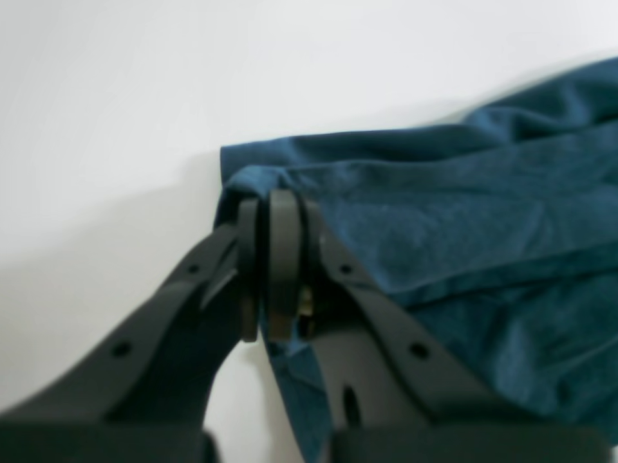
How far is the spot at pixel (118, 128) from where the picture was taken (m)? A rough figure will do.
0.15
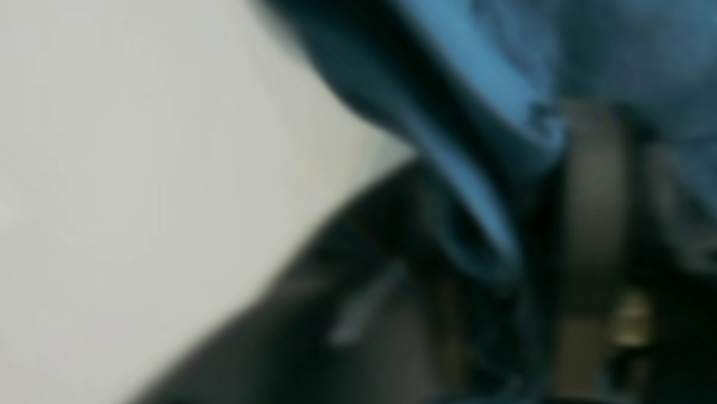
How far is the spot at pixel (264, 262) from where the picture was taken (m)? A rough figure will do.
0.12
